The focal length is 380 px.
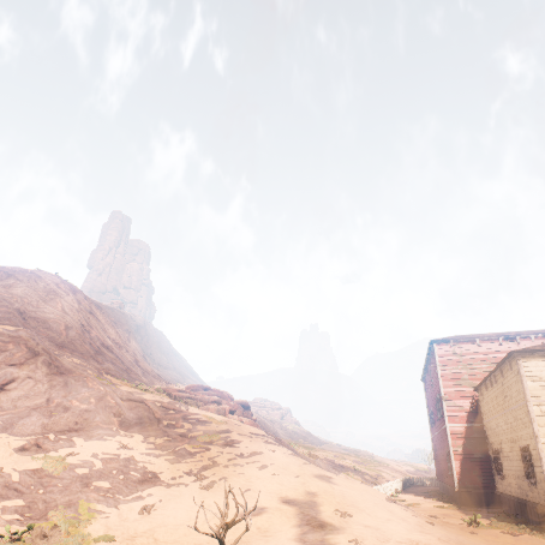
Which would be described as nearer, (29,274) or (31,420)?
(31,420)

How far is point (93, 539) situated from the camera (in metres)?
11.0

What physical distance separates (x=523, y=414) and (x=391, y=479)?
3411cm

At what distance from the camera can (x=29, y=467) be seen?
48.1 ft

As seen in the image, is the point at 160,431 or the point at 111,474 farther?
the point at 160,431

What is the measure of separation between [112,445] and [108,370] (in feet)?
54.9

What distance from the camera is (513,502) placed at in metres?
20.0

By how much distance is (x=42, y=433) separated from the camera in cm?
1849

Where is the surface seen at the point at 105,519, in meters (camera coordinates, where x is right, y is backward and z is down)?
(-5.86, -12.79, 8.68)

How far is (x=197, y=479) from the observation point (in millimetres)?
16354

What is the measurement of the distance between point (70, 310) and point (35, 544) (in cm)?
3495

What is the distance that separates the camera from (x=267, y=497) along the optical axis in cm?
1470

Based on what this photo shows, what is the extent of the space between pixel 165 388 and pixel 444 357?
24.2m

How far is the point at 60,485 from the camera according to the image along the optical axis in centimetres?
1407

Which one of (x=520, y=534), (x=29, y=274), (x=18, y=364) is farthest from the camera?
(x=29, y=274)

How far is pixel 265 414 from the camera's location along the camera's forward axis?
7220cm

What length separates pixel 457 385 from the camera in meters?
27.4

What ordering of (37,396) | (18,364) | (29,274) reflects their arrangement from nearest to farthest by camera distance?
(37,396) < (18,364) < (29,274)

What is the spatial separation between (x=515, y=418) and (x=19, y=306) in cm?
3969

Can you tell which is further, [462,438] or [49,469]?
[462,438]

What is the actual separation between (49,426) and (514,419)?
23.2 metres

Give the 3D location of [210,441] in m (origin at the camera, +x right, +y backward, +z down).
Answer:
(-3.46, -20.72, 9.48)

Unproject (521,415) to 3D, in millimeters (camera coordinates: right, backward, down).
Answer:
(11202, -17077, 6565)
